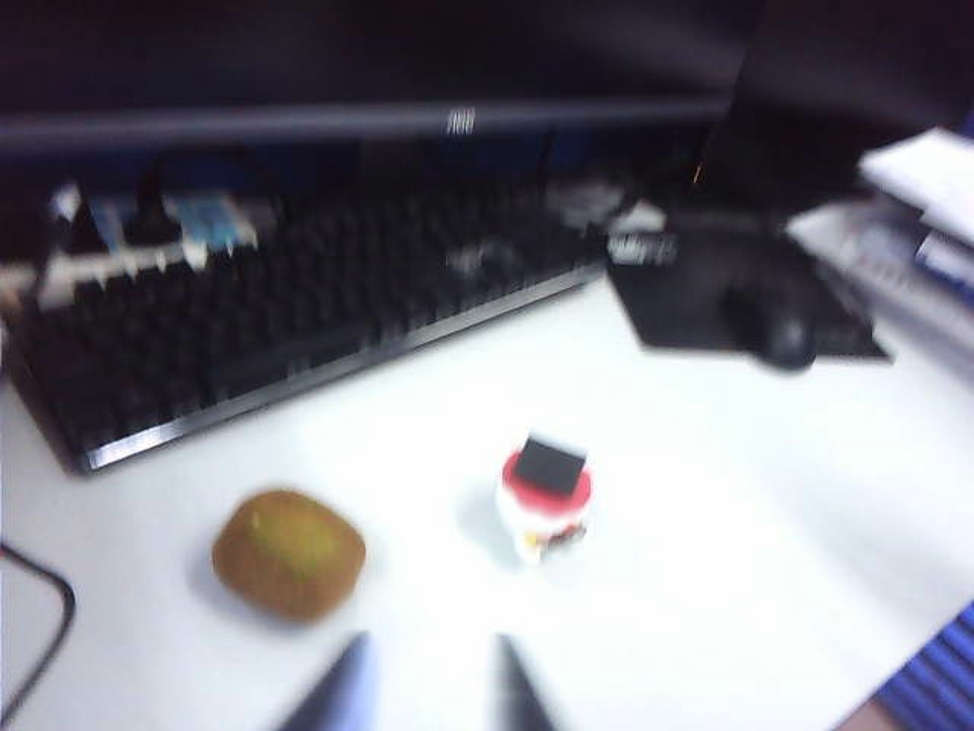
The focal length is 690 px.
Prompt: Identify the one closer to the camera: the doll or the kiwi.
Response: kiwi

